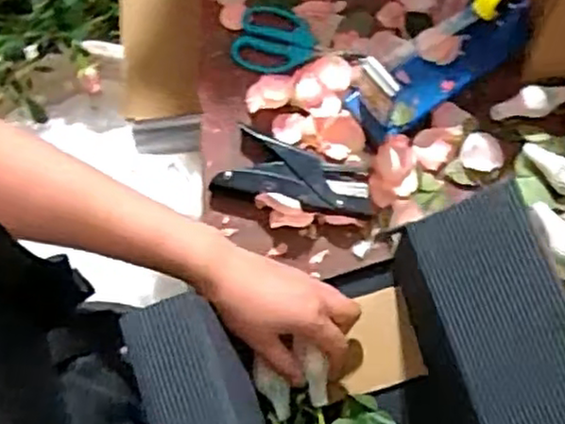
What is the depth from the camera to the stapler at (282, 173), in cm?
68.6
